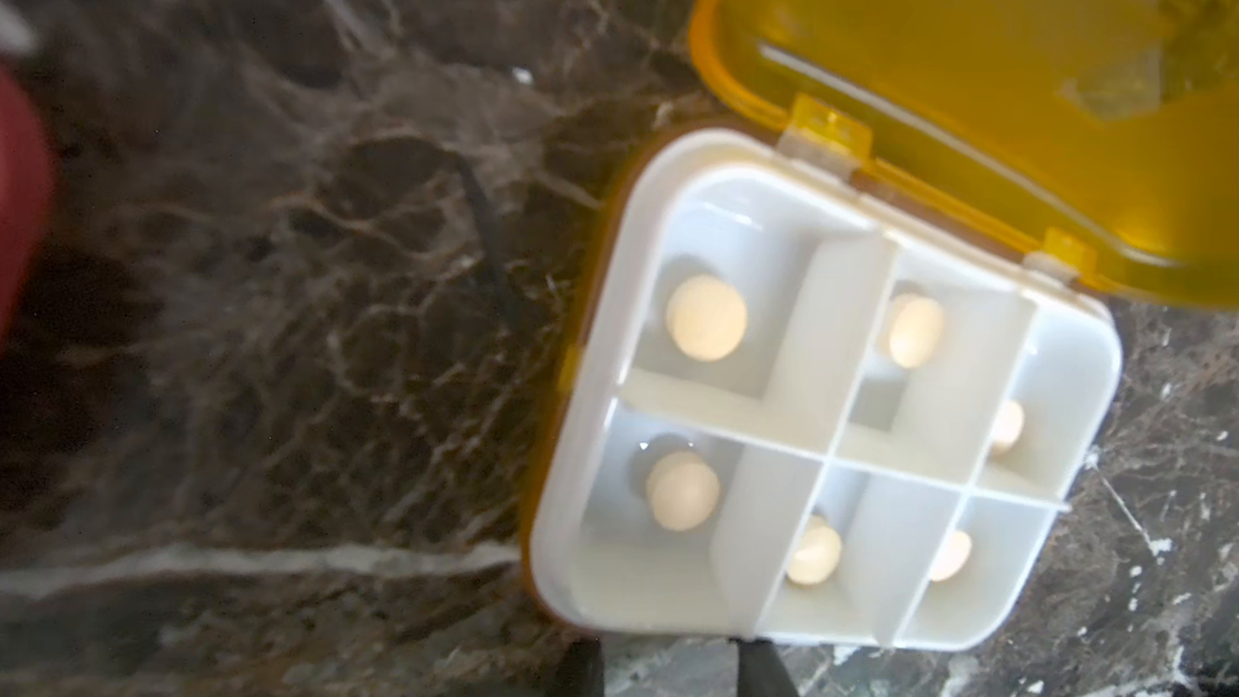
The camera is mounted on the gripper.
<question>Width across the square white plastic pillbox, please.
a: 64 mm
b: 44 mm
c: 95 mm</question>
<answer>a</answer>
